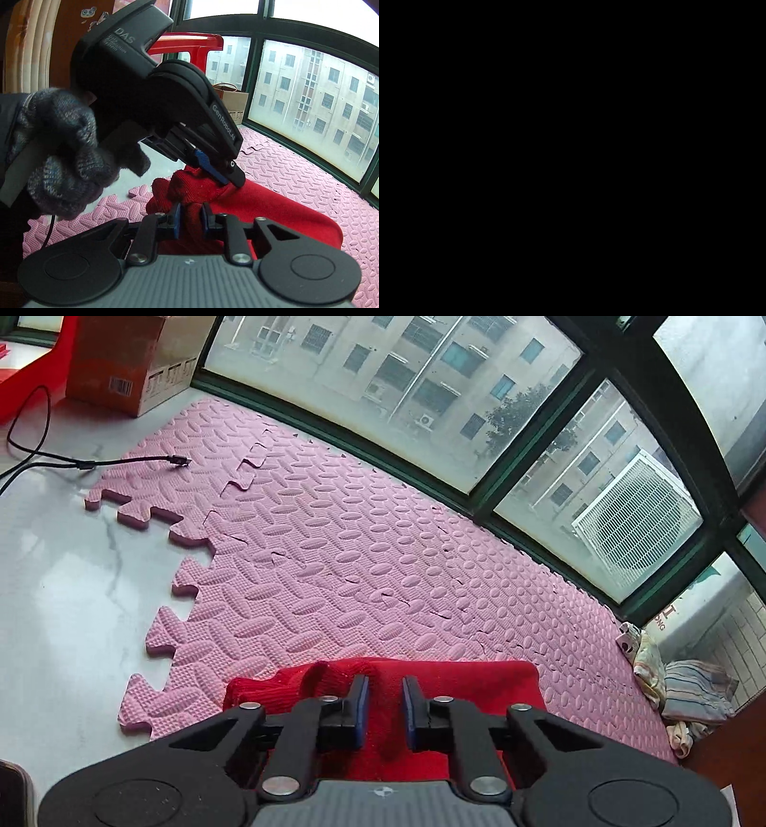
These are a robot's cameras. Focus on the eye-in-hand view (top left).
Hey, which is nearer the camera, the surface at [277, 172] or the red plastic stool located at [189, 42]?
surface at [277, 172]

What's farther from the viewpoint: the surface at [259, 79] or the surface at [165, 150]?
surface at [259, 79]

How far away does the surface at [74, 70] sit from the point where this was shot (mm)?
85

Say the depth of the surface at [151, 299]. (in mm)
37

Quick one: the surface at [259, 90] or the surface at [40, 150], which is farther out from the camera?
surface at [259, 90]

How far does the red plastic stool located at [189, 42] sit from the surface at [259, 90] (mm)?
350

